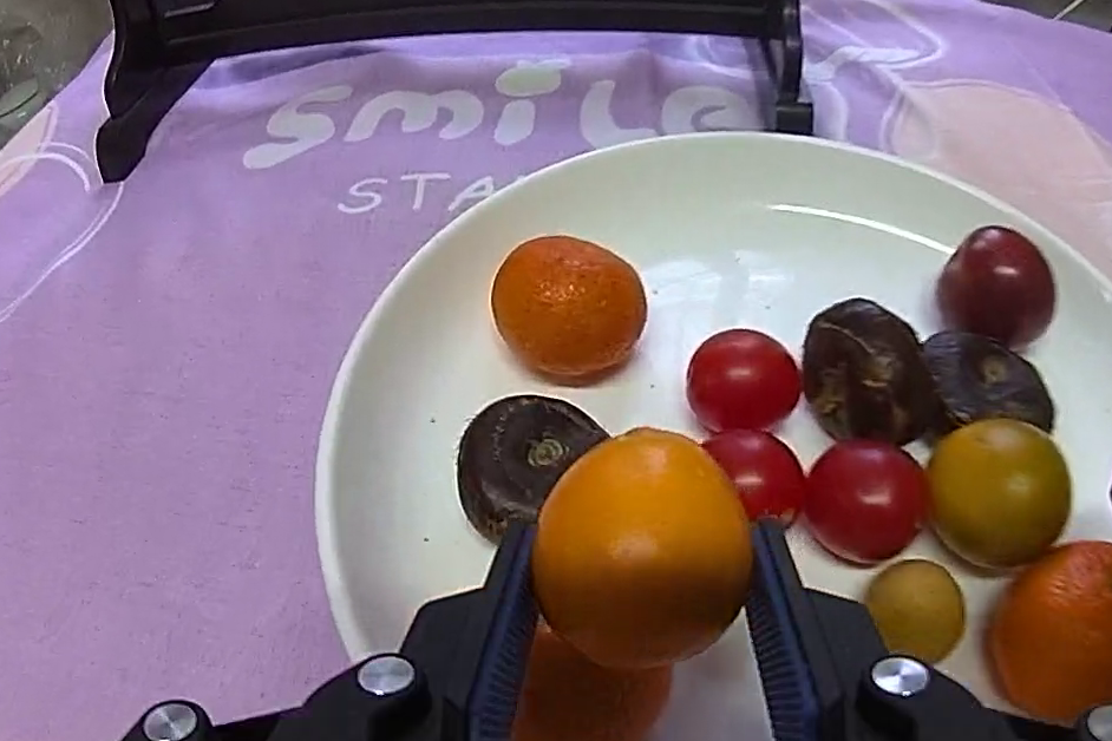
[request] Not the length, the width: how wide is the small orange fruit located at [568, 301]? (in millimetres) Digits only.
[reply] 43
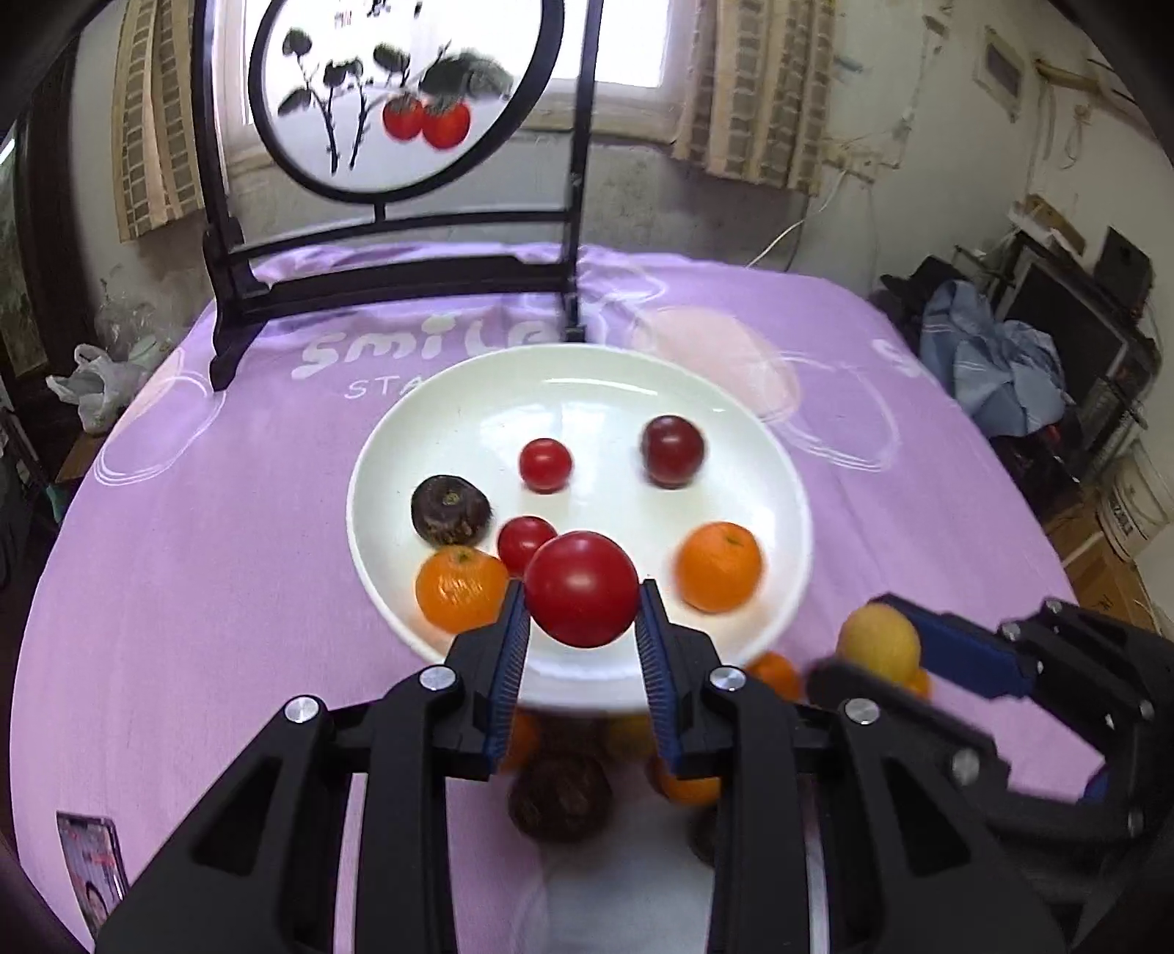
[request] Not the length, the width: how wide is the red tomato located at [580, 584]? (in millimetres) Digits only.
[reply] 29
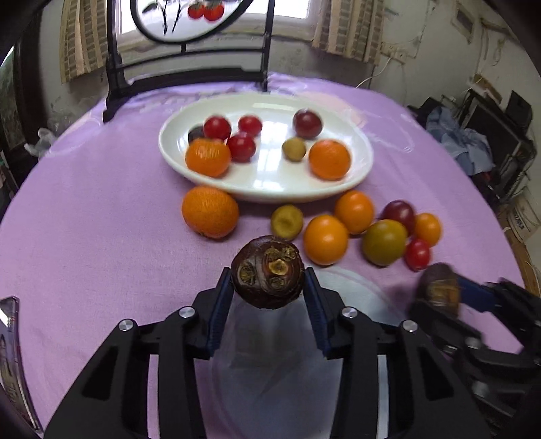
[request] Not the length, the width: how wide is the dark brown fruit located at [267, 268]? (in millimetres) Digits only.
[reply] 40
